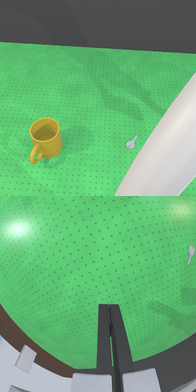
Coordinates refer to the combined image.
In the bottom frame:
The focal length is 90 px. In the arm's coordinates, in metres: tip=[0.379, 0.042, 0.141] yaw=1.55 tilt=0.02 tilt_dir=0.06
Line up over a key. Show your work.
Key: at (190, 252)
Spot straight below the gripper: (104, 282)
Error right in the image ~ 0.180 m
Error up in the image ~ 0.084 m
Image right, in the arm's axes = (cos(yaw), sin(yaw)) = (cos(1.55), sin(1.55)) = (0.021, 1.000)
Image up, in the arm's axes = (-sin(yaw), cos(yaw)) = (-1.000, 0.021)
Move = error right * image right + error up * image up = 0.180 * (0.021, 1.000) + 0.084 * (-1.000, 0.021) = (-0.080, 0.182) m
Target = tip + move = (0.379, 0.042) + (-0.080, 0.182) = (0.299, 0.224) m
Distance to move = sqrt((-0.080)**2 + 0.182**2) = 0.199 m
Lined up already (within 0.02 m)? 0.199 >= 0.02, so no
